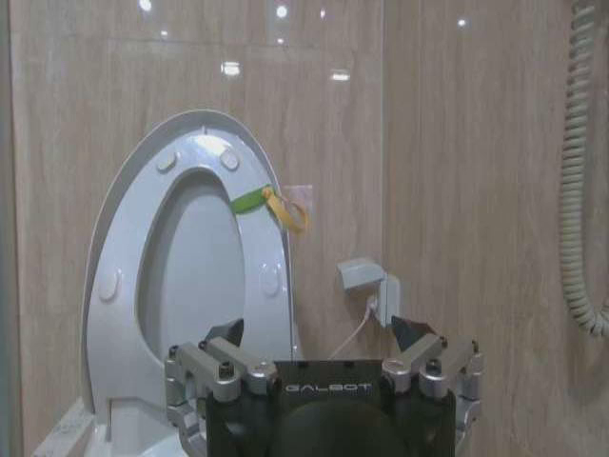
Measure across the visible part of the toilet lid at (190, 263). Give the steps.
True size ≈ 36.6 cm
Edge pixels: (87, 270), (288, 258)
Apparent size = √((288 - 87)² + (270 - 258)²) = 201 px
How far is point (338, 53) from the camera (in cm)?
92.7
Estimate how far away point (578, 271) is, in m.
0.31
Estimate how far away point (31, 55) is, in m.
0.85
